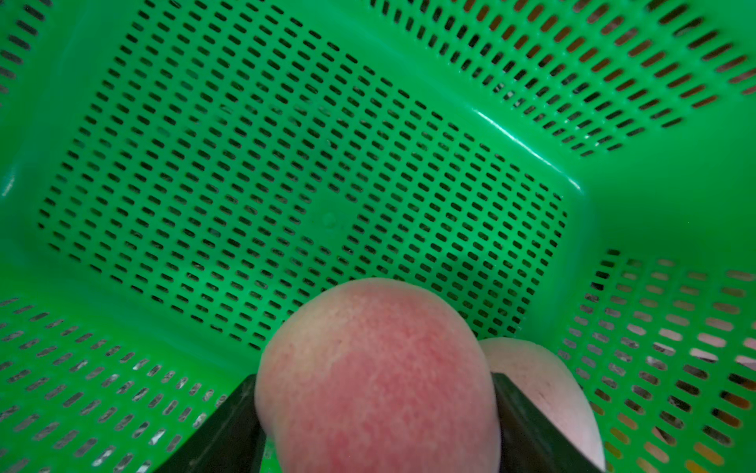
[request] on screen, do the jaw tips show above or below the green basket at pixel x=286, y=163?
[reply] The jaw tips appear below the green basket at pixel x=286, y=163 in the image.
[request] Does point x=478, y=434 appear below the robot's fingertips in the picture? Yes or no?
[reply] Yes.
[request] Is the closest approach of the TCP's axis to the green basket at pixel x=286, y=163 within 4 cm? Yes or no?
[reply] No
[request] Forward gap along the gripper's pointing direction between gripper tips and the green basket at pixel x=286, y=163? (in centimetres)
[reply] 8.9 cm along the approach axis.
